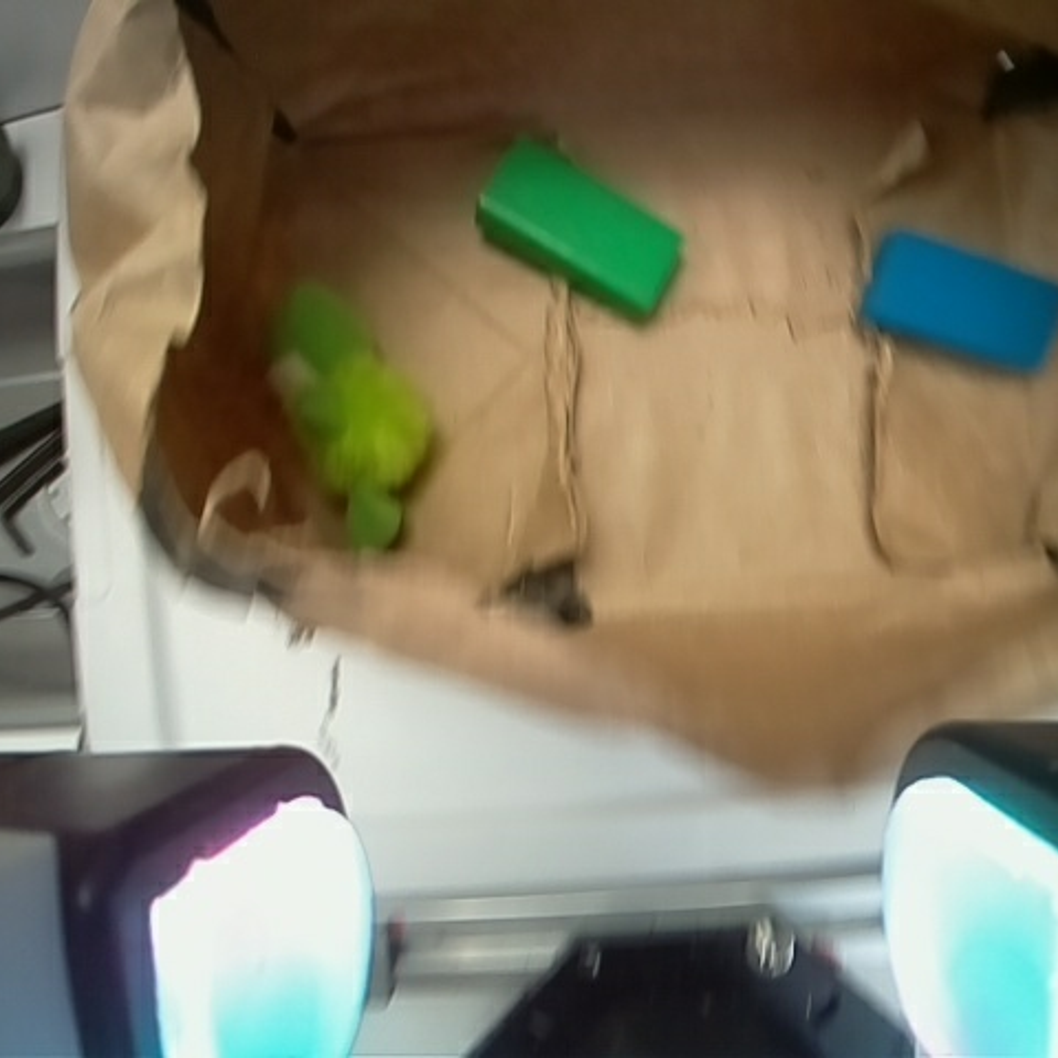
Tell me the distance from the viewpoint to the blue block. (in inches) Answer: about 9 inches
